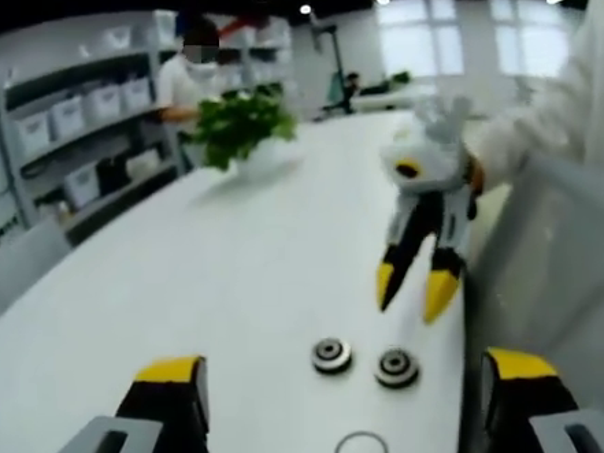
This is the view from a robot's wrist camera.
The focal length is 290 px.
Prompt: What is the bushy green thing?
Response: A leafy plant.

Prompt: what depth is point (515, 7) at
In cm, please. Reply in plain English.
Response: 284.1 centimetres, roughly.

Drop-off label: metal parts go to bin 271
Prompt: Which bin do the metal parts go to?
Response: The metal parts go to bin 271.

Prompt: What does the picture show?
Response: A hand-held or robotic gripper with yellow-tipped fingers is over a white table with small round metal parts on it.

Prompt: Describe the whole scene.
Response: A long white table fills most of the view, with small round metal parts near the front and a green plant farther back. Grippers with yellow and black fingers are close to the parts. Behind the table are shelves of bins, people and bright windows.

